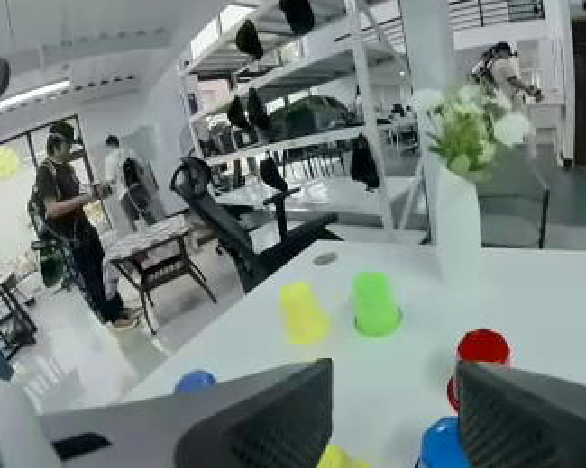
**Question:** Estimate the distance between the camera and the point at column 256, row 0.
[1] 259 centimeters [2] 2382 centimeters [3] 543 centimeters [4] 1137 centimeters
**Answer:** 3

**Question:** What depth would a depth sensor at the camera report for the point at column 244, row 369?
[1] 13 centimeters [2] 39 centimeters [3] 27 centimeters [4] 19 centimeters
**Answer:** 2

**Question:** Pick the farther one: the point at column 321, row 324 or the point at column 507, row 315.
[1] the point at column 321, row 324 [2] the point at column 507, row 315
**Answer:** 1

